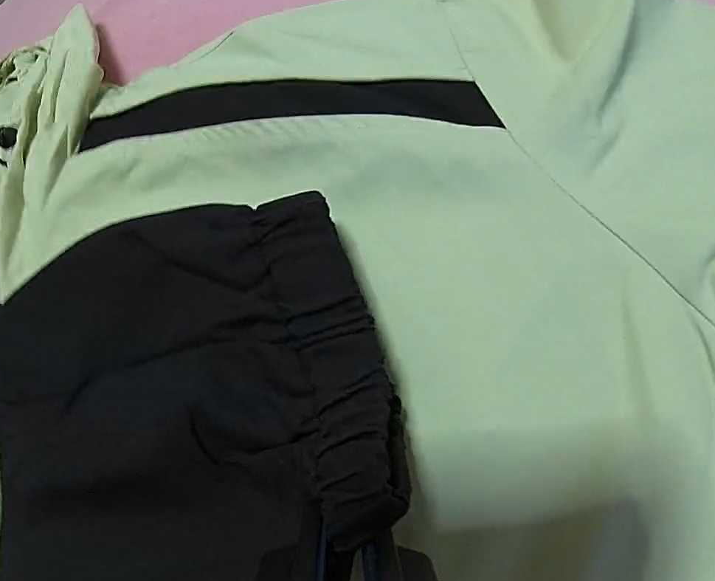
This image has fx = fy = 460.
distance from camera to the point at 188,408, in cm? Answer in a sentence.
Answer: Relative to the camera, the point at 188,408 sits at a depth of 12.7 centimeters.
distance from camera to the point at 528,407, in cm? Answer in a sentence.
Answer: Relative to the camera, the point at 528,407 sits at a depth of 11.9 centimeters.
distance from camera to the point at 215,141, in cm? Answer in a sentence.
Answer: Relative to the camera, the point at 215,141 sits at a depth of 18.7 centimeters.
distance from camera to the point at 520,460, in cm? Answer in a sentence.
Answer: Relative to the camera, the point at 520,460 sits at a depth of 11.4 centimeters.
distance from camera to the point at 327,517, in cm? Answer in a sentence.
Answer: Relative to the camera, the point at 327,517 sits at a depth of 9.3 centimeters.
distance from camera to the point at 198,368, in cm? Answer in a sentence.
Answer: Relative to the camera, the point at 198,368 sits at a depth of 13.2 centimeters.
